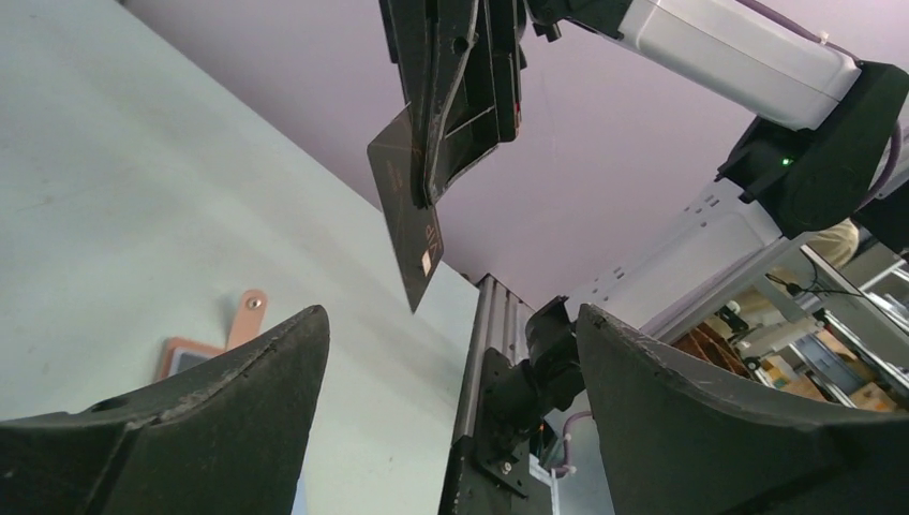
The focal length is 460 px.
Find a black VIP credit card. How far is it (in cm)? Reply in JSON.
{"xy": [412, 220], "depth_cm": 21.9}
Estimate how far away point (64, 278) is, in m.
0.315
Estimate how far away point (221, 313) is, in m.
0.381
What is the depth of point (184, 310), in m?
0.361
